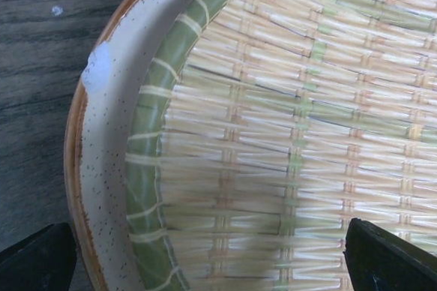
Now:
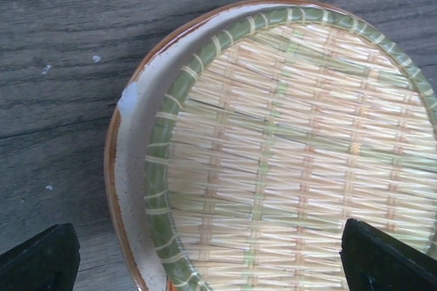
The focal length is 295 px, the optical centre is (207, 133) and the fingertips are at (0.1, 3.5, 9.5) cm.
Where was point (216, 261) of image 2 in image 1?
out of view
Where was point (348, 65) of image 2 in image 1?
[409, 16]
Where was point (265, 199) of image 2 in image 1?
[298, 205]
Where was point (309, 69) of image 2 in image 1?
[355, 22]
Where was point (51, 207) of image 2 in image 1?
out of view
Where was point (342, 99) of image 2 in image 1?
[399, 64]
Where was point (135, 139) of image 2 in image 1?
[111, 128]
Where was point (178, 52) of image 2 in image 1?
out of view
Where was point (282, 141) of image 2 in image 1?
[320, 124]
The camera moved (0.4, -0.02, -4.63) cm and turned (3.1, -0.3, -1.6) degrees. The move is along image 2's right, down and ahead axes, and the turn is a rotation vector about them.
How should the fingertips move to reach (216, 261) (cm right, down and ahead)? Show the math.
In image 1: out of view, so can't triangulate
Depth by eye ≈ 14.3 cm
Right of the camera = (x - centre x) × depth / focal length = (216 - 207) × 14.3 / 295 = 0.4 cm
Down from the camera = (y - centre y) × depth / focal length = (261 - 133) × 14.3 / 295 = 6.2 cm
From the fingertips = (right, down, depth) - fingertips = (0.4, 6.2, 14.3) - (0.1, 3.5, 9.5) = (0.3, 2.7, 4.8) cm
If I closed now, would that point be between the fingertips? no
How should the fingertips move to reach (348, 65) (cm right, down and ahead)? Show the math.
In image 1: (409, 16)
Lens distortion: small
Corrected for the turn = (409, 16) rotated by (-3.1, 0.3, 1.6) degrees = (410, 39)
Shift in x = 410 - 348 = 62 px
Pixels from centre = 410 - 207 = 203 px
Depth = (focal length × move right - pixels from centre × move ahead) / shift = (295 × 0.4 - 203 × (-4.63)) / 62 = (118 - (-939.89)) / 62 = 1057.89 / 62 = 17.1 cm
Right of the camera = (x - centre x) × depth / focal length = (348 - 207) × 17.1 / 295 = 8.2 cm
Down from the camera = (y - centre y) × depth / focal length = (65 - 133) × 17.1 / 295 = -3.9 cm
From the fingertips = (right, down, depth) - fingertips = (8.2, -3.9, 17.1) - (0.1, 3.5, 9.5) = (8.1, -7.4, 7.6) cm
If I closed now, would that point be between the fingertips? no
